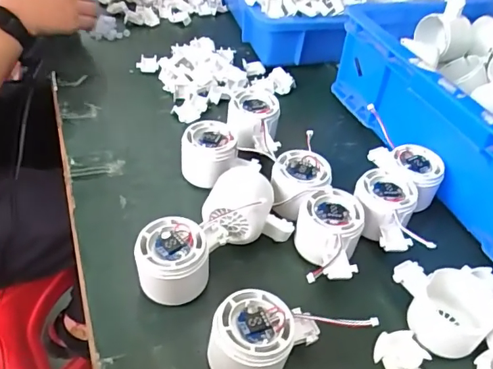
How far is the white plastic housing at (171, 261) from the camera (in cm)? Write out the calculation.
Edge pixels: (171, 216), (171, 305)
Actual size ≈ 7.4 cm
Size in pixels = 305 - 216 = 89 px
Focal length ≈ 480 px
Depth = focal length · actual size / size in pixels = 480 · 7.4 / 89 = 39.9 cm
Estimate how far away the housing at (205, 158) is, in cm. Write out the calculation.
Edge pixels: (208, 120), (208, 188)
Actual size ≈ 7.3 cm
Size in pixels = 188 - 120 = 68 px
Depth = focal length · actual size / size in pixels = 480 · 7.3 / 68 = 51.5 cm
